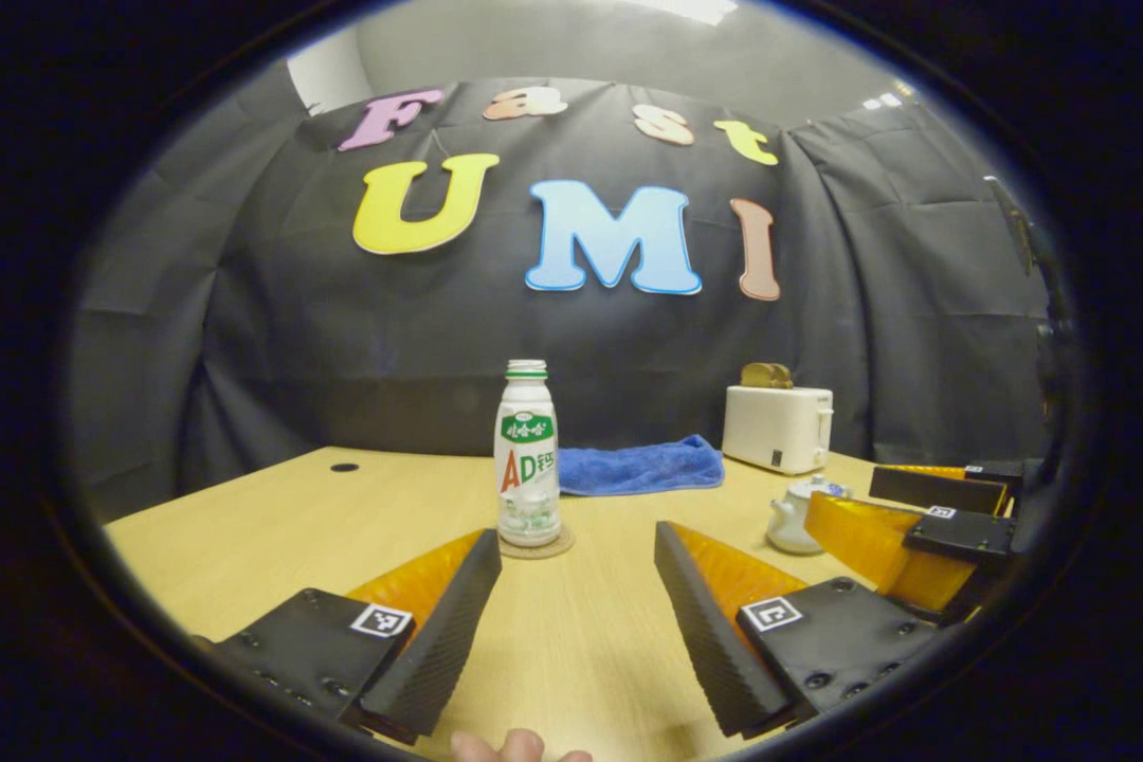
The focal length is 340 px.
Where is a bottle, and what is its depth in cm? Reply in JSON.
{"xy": [525, 421], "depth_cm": 32.2}
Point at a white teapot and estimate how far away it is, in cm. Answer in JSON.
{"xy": [788, 536], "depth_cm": 26.5}
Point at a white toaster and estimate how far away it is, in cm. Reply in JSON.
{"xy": [779, 419], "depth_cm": 54.0}
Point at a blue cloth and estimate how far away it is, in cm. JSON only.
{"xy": [679, 464], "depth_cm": 55.9}
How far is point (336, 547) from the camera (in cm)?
27.3
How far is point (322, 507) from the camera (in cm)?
36.5
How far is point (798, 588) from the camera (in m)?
0.070
